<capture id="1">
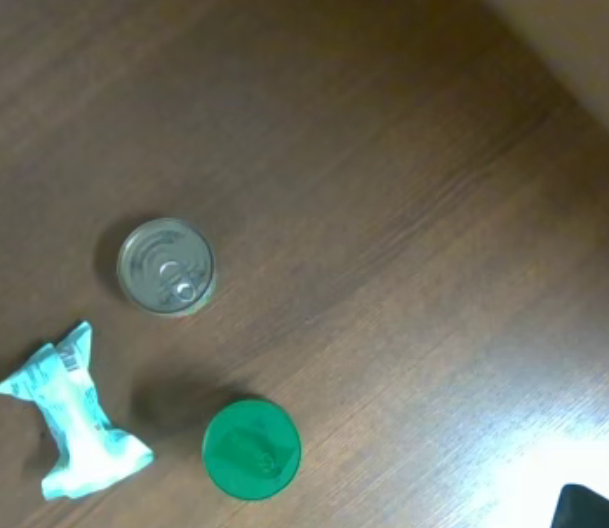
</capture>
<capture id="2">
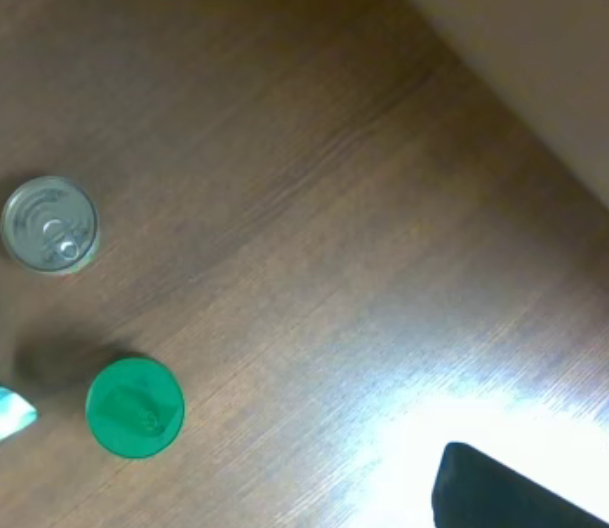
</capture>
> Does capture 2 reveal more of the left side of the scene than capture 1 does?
no
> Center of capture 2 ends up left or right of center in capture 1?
right
